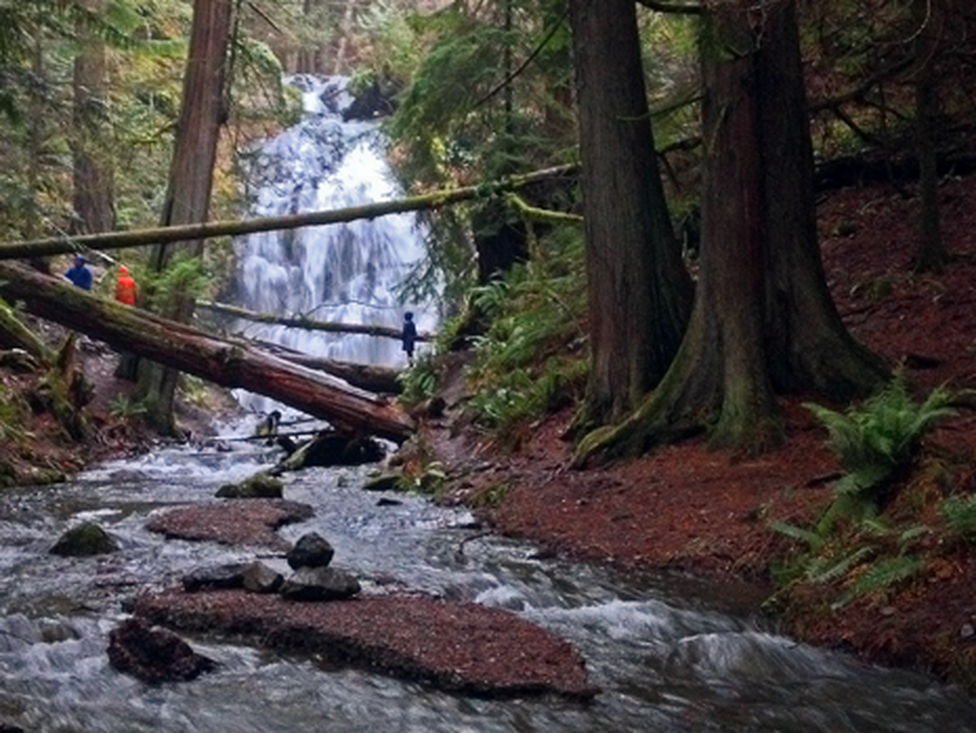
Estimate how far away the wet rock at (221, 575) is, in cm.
576.6
